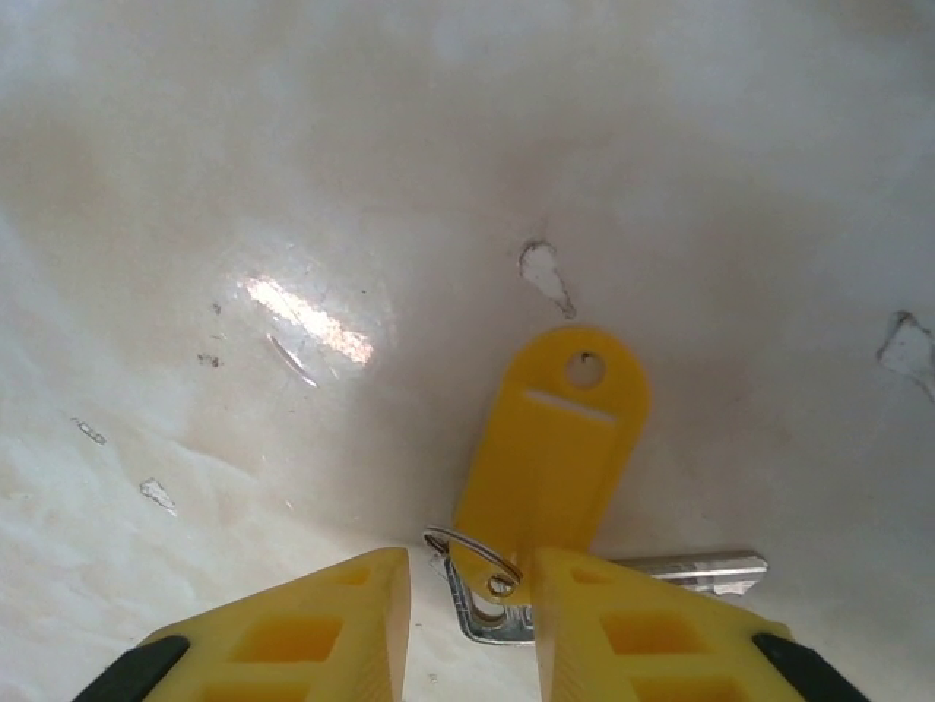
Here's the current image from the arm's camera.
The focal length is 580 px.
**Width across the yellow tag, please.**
0.9 inches

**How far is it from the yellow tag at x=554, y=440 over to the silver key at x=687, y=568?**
1.3 inches

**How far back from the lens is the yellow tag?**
3.5 inches

